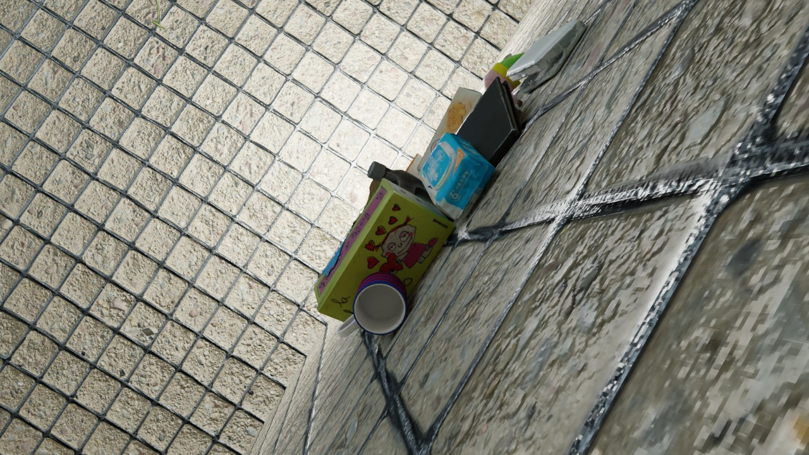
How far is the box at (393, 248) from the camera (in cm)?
89.9
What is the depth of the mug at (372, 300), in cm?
83.0
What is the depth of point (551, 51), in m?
0.906
